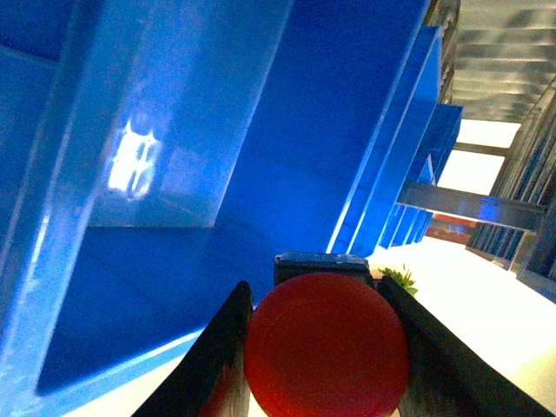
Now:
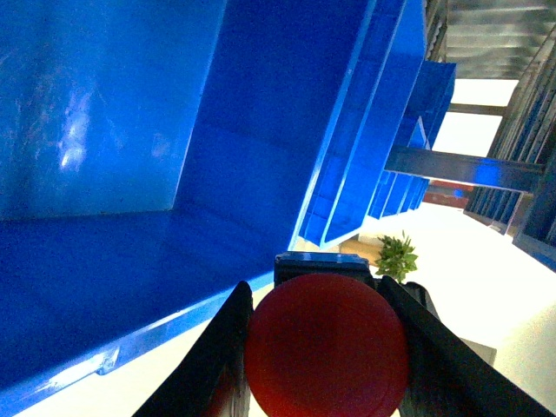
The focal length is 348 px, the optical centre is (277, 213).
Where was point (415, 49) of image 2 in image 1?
[430, 95]
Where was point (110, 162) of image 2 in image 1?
[172, 182]
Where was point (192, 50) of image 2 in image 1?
[244, 90]
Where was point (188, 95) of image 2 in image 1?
[237, 128]
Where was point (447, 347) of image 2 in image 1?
on the gripper
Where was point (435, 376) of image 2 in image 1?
on the gripper
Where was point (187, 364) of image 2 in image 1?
on the gripper
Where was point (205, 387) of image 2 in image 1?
on the gripper
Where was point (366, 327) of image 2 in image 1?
on the gripper
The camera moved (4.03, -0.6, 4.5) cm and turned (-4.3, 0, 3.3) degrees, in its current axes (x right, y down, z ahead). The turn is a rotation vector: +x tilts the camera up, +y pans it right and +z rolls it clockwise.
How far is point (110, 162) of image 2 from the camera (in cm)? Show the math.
Match in image 1: (172, 182)
Lens distortion: small
Corrected for the turn = (172, 182) rotated by (4.3, 0, -3.3) degrees = (169, 162)
Parallax in x = 169 - 110 = 59 px
Pixels from centre = 169 - 277 = -108 px
Depth = (focal length * move right - pixels from centre * move ahead) / parallax = (348 * 4.03 - (-108) * 4.5) / 59 = (1402.44 - (-486)) / 59 = 1888.44 / 59 = 32.0 cm
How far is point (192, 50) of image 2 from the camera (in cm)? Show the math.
Match in image 1: (244, 90)
Lens distortion: small
Corrected for the turn = (244, 90) rotated by (4.3, 0, -3.3) degrees = (235, 62)
Parallax in x = 235 - 192 = 43 px
Pixels from centre = 235 - 277 = -42 px
Depth = (focal length * move right - pixels from centre * move ahead) / parallax = (348 * 4.03 - (-42) * 4.5) / 43 = (1402.44 - (-189)) / 43 = 1591.44 / 43 = 37.0 cm
